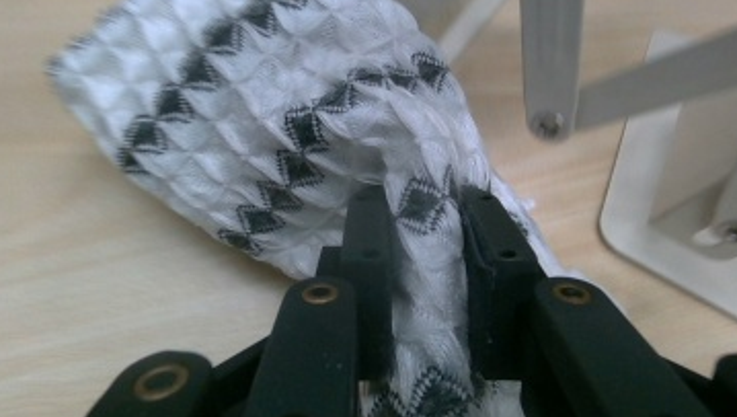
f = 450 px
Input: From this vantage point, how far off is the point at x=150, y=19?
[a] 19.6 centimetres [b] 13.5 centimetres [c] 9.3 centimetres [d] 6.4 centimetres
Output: c
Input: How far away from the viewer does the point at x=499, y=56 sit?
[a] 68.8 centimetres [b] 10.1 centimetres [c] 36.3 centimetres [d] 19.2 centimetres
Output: d
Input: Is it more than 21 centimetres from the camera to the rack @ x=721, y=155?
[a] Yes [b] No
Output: b
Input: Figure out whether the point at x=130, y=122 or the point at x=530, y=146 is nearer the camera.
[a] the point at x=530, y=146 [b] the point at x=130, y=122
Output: b
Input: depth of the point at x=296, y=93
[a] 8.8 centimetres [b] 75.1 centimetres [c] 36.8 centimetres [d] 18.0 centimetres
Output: a
